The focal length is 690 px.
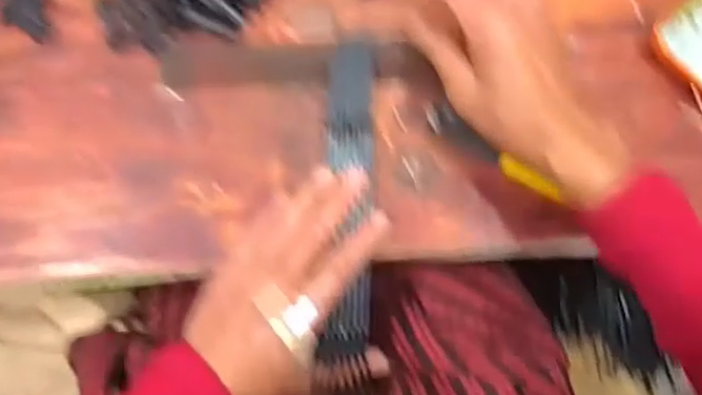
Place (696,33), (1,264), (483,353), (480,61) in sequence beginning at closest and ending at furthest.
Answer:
(480,61) → (1,264) → (696,33) → (483,353)

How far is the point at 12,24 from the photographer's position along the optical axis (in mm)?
489

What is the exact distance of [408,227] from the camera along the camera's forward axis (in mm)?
477

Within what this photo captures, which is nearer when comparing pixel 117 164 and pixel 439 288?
pixel 117 164

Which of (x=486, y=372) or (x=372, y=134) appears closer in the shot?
(x=372, y=134)

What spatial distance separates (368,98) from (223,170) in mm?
112

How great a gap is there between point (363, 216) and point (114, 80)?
0.662ft

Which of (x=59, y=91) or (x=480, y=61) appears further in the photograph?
(x=59, y=91)

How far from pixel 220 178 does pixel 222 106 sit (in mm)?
49

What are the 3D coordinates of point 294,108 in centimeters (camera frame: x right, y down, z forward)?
(-3.9, -6.2, 48.4)

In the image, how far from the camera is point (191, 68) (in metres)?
0.480

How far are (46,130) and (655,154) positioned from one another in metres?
0.434

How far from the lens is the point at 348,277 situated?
451 millimetres

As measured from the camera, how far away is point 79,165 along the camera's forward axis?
1.568ft

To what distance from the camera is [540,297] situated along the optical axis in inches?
45.03

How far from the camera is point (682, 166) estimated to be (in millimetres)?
504

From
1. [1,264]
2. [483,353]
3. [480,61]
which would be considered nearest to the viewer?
[480,61]

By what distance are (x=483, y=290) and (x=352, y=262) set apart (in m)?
0.197

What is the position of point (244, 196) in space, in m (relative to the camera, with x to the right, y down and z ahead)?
(-0.074, 0.000, 0.479)

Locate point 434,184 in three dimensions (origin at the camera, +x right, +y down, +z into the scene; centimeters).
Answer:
(5.9, -0.9, 48.8)

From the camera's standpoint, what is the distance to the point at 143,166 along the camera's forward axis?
1.572 feet

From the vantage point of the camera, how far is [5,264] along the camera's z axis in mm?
465

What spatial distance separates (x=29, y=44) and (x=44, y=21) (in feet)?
0.064
